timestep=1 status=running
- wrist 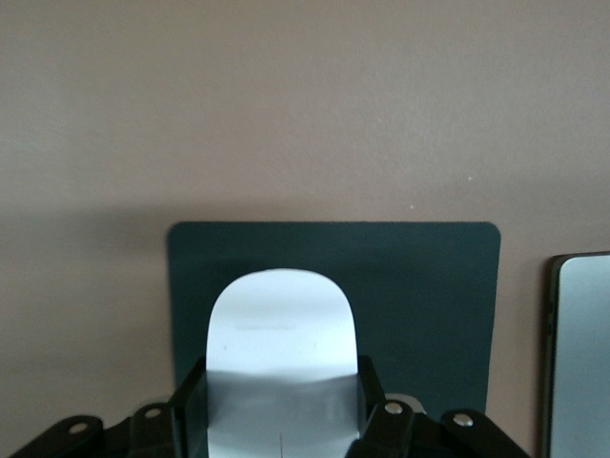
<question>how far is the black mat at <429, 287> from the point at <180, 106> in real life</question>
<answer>18.5 centimetres</answer>
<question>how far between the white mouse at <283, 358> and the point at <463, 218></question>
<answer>14.7 centimetres</answer>
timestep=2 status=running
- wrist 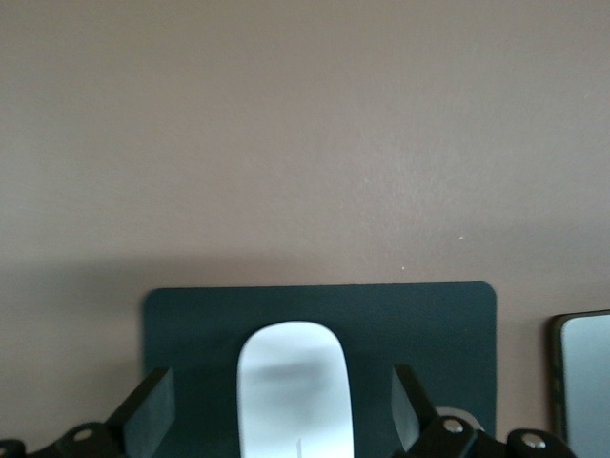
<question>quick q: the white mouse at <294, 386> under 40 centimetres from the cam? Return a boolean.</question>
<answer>true</answer>
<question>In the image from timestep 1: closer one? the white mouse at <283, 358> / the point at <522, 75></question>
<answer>the white mouse at <283, 358></answer>
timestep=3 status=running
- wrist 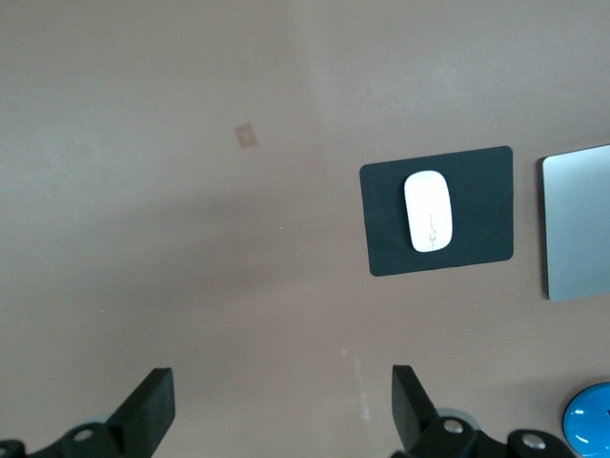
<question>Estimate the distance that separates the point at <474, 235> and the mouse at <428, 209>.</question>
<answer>8.4 centimetres</answer>
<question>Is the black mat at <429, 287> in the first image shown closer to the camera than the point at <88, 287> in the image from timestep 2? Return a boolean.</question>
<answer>false</answer>
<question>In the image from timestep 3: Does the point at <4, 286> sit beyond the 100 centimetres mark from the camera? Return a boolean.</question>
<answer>false</answer>
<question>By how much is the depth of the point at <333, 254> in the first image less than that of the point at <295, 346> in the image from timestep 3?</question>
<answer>34.6 centimetres</answer>
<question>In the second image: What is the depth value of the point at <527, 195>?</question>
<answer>22.7 centimetres</answer>
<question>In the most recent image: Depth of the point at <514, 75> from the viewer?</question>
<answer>47.0 centimetres</answer>
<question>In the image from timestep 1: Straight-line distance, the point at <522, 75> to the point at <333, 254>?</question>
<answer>15.6 centimetres</answer>
